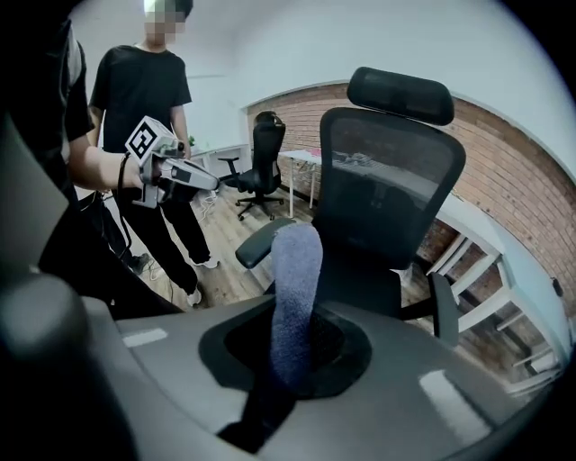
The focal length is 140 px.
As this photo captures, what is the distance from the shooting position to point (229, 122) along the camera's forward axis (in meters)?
1.98

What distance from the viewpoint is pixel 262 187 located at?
130.8cm

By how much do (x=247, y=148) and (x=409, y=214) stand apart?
8.605 feet

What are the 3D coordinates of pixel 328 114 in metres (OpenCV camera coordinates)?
(0.133, -0.414, 0.390)

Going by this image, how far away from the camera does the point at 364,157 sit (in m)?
0.40

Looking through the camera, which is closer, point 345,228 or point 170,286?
point 345,228

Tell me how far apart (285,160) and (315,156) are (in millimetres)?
1041

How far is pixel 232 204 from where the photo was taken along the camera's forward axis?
1.84 meters

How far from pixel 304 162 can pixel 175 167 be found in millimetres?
1708

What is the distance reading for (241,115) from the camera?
202.0 centimetres

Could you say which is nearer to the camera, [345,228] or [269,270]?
[345,228]

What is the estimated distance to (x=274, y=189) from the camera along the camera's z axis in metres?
1.44

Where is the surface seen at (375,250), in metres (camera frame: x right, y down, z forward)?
(0.346, 0.084, 0.498)

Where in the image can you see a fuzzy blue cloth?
[295, 296]

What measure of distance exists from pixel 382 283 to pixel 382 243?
163mm

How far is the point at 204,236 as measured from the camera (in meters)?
1.34

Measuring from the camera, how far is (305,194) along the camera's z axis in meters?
1.88

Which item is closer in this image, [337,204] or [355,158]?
[355,158]
